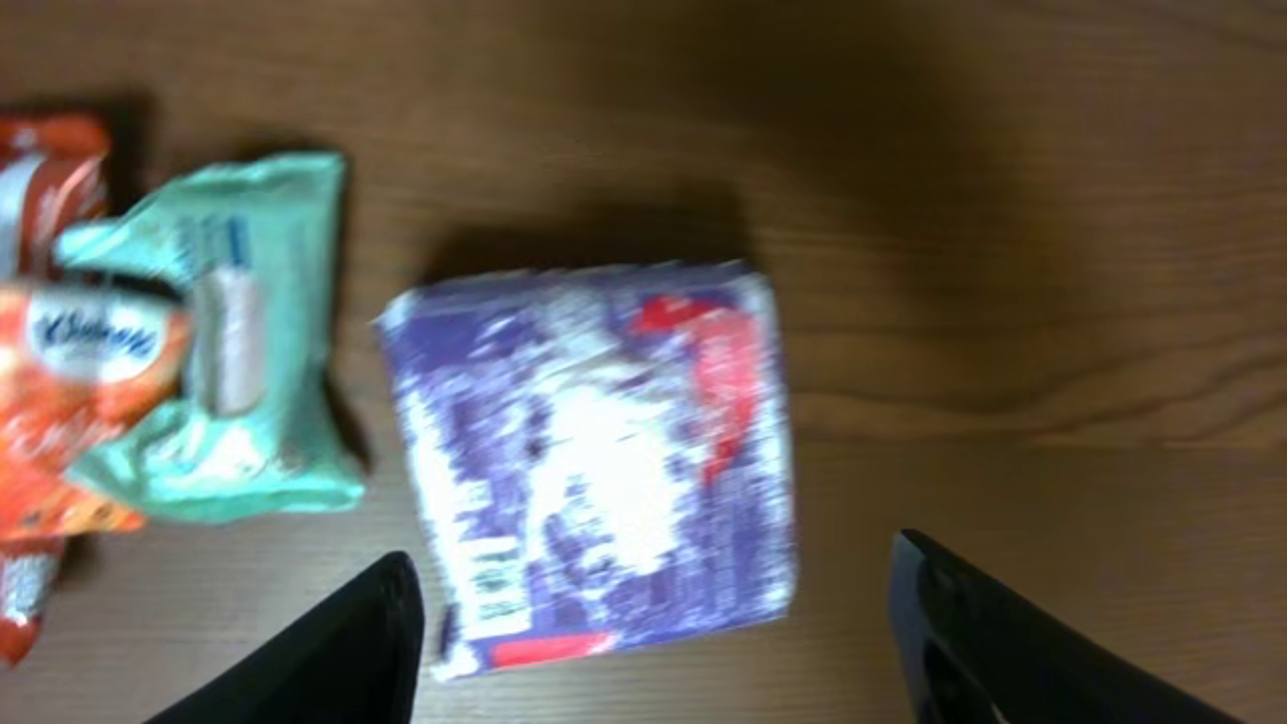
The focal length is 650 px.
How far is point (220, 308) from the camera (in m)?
0.191
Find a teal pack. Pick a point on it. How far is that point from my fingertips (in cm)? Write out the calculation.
Where the fingertips would meet: pixel (636, 599), depth ~ 9.5 cm
Teal pack: pixel (234, 453), depth ~ 19.6 cm
Forward = object depth - fingertip depth = 19.6 - 9.5 = 10.1 cm
Right of the fingertips ~ -12.2 cm
Down from the fingertips ~ -0.6 cm
Distance = sqrt(forward**2 + right**2 + down**2) = sqrt(10.1**2 + (-12.2)**2 + (-0.6)**2) = 15.8 cm
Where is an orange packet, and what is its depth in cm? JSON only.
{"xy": [91, 340], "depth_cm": 19.0}
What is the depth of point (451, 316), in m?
0.191
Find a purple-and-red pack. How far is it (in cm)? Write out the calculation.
Pixel: (588, 383)
Opposite edges: (568, 271), (630, 646)
Size in the image = sqrt((630 - 568)**2 + (646 - 271)**2) = 380 px
Actual size ~ 12.3 cm
Distance = focal length * actual size / size in the image = 650 * 12.3 / 380 = 21.0 cm
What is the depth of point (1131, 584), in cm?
31.6
